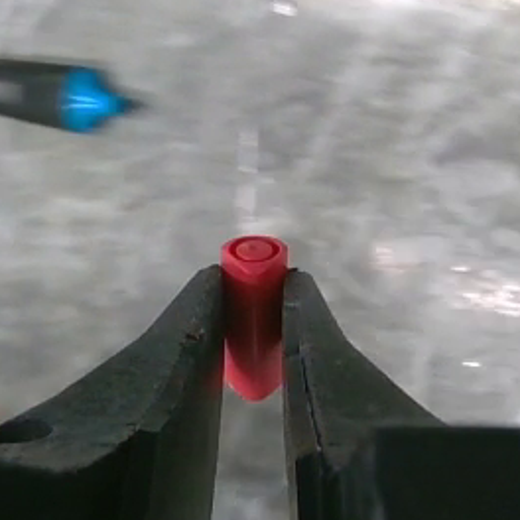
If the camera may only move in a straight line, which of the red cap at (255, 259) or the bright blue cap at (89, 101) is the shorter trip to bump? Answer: the red cap
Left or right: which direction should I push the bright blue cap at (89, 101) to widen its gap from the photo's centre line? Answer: left
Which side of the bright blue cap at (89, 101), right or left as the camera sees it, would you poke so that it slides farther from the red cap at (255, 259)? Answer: right
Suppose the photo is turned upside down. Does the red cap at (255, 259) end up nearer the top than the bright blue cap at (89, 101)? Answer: yes
